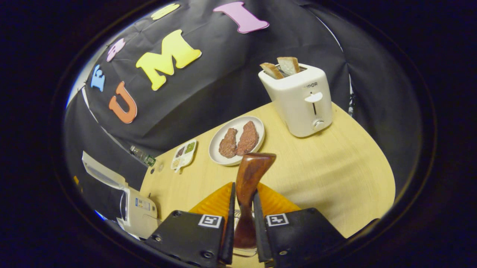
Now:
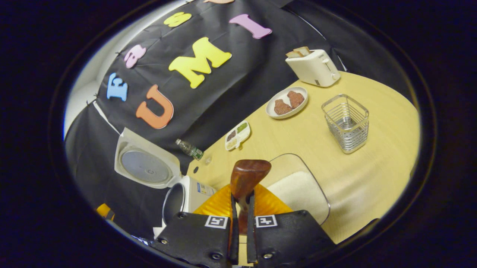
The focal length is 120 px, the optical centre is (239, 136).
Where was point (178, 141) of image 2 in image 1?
[132, 148]
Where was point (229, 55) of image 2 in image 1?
[199, 53]
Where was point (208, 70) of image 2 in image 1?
[171, 71]
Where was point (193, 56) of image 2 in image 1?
[160, 52]
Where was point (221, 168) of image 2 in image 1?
[165, 183]
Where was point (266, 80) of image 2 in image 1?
[236, 91]
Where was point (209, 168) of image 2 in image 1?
[159, 176]
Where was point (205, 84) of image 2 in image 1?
[166, 87]
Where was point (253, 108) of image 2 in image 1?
[215, 121]
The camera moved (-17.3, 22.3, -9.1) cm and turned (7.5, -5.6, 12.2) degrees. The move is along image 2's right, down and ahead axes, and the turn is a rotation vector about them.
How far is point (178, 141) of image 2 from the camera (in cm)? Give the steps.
In image 1: (132, 148)
Lens distortion: too large to triangulate
Depth: about 56.0 cm
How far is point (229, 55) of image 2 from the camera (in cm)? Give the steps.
In image 1: (199, 53)
Lens distortion: too large to triangulate
Depth: about 57.3 cm
